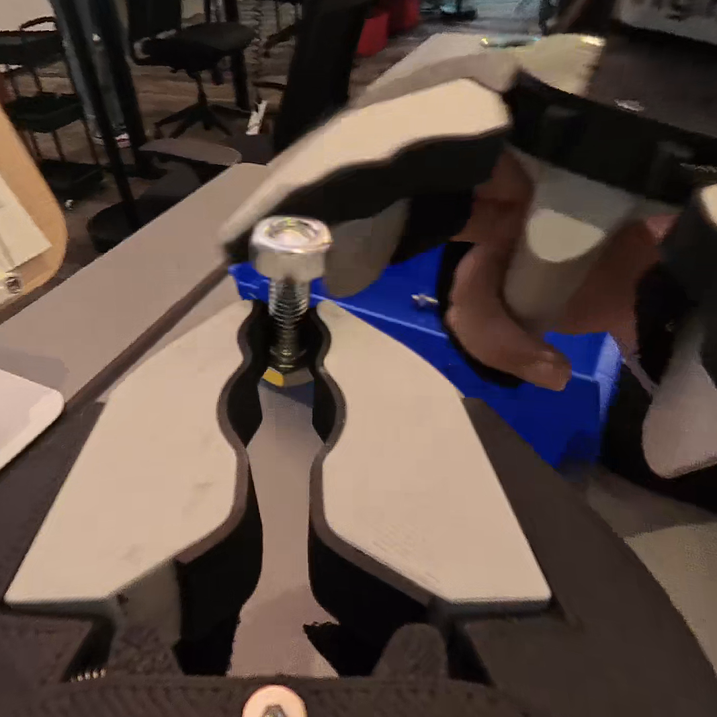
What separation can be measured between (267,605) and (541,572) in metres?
0.300

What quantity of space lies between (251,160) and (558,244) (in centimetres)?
143.2

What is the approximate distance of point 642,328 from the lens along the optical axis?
6.29 inches

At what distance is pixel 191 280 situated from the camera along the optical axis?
0.608 meters

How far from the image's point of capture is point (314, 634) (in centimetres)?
32.0

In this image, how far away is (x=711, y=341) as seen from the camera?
118 mm

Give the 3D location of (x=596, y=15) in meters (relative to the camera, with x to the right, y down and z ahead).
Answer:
(0.432, -0.643, 1.057)

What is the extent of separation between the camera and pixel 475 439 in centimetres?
9.0

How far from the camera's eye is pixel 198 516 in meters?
0.072

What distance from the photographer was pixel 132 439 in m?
0.083

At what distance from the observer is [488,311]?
0.192 m

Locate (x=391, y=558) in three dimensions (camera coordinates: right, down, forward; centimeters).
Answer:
(0.4, 2.5, 7.0)

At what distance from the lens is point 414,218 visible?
171mm

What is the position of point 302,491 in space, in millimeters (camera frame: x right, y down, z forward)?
(-44, 96, 395)
